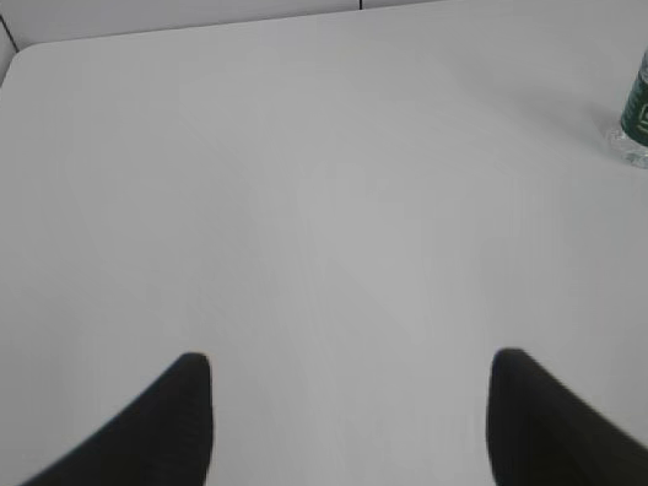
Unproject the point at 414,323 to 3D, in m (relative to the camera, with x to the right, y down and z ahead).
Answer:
(0.061, 0.054, 0.406)

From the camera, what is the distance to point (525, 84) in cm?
57.1

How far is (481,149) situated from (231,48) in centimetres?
29.6

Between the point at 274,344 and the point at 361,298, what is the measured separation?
0.068 meters

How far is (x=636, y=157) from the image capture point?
1.607ft

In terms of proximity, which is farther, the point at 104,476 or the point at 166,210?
the point at 166,210

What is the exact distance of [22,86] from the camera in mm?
622

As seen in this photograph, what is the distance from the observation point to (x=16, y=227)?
491 millimetres

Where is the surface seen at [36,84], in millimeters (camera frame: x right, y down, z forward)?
(-294, -163, 622)

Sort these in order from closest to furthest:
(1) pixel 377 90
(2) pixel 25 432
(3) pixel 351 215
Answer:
(2) pixel 25 432
(3) pixel 351 215
(1) pixel 377 90

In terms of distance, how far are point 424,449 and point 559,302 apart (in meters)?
0.141

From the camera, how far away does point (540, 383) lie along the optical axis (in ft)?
0.320

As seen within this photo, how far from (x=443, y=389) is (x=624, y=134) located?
0.916 ft

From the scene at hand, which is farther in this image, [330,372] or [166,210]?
[166,210]

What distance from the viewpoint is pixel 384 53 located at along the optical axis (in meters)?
0.619

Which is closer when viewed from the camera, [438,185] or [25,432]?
[25,432]

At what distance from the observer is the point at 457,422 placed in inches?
14.16

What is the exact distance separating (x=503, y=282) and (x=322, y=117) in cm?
23.6

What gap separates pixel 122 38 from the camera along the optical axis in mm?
669

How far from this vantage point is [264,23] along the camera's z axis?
671 millimetres

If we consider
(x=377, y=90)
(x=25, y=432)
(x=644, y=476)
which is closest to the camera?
(x=644, y=476)

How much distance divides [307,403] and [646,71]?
1.148 feet

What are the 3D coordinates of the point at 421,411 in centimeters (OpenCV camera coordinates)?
(5.8, 10.1, 36.5)
